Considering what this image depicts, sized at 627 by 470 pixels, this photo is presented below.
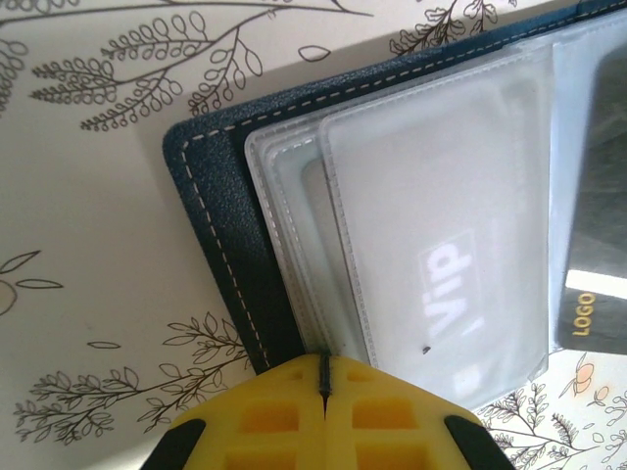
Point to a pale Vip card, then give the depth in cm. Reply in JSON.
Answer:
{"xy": [446, 279], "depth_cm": 9.2}

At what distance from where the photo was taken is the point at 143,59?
6.6 centimetres

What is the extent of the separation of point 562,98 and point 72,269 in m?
0.115

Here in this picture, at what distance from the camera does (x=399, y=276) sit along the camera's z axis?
0.285ft

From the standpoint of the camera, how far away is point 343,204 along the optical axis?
0.077 meters

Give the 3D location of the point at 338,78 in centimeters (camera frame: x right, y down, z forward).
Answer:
(0.4, -3.2, 7.8)

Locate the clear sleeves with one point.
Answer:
(294,225)

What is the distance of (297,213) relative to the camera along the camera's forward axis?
0.076 meters

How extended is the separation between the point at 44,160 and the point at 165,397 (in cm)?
5.5

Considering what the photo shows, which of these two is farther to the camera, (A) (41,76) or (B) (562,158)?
(B) (562,158)

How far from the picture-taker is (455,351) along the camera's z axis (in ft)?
0.333

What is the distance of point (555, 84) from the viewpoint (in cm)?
8.9

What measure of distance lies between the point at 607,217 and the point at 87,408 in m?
0.140

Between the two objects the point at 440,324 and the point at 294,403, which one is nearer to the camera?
the point at 294,403

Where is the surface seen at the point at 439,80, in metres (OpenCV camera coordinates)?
(0.025, -0.032, 0.078)

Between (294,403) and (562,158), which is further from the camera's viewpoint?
(562,158)

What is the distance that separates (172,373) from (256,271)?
31 mm

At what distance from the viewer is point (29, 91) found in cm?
6.1

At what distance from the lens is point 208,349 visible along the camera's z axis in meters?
0.086
